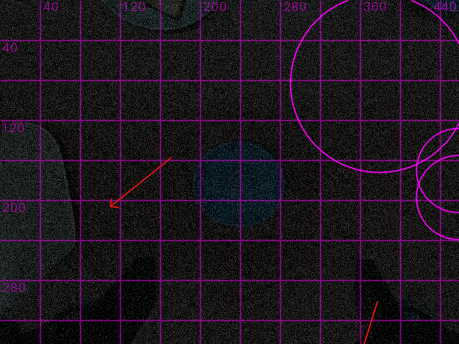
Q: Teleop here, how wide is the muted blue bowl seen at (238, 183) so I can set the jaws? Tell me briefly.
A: The muted blue bowl seen at (238, 183): about 13.6cm.
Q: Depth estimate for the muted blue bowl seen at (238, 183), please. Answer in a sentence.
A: The depth is 53.9cm.
